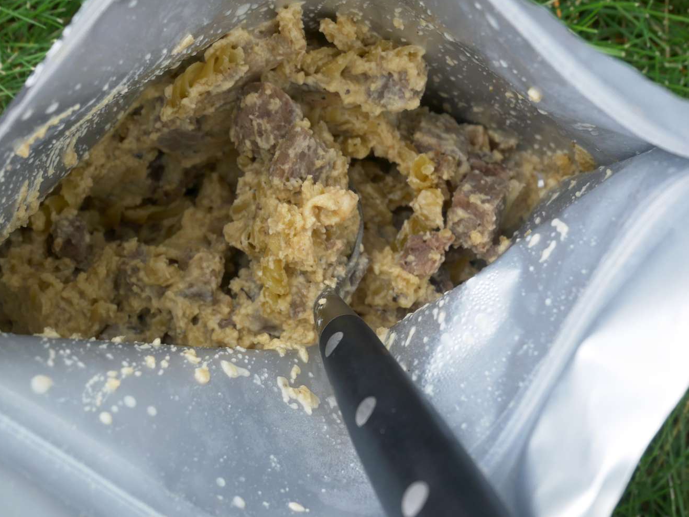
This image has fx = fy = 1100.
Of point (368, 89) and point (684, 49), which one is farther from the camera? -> point (684, 49)
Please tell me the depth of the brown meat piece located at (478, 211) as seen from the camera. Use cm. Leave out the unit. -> 23.6
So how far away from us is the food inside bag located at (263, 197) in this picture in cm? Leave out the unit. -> 23.9
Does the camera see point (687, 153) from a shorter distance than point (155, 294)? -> yes
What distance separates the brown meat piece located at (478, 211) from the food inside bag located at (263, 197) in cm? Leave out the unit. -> 4.6
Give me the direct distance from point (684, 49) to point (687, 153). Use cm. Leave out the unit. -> 12.4
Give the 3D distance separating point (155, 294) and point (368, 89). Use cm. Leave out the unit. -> 6.5
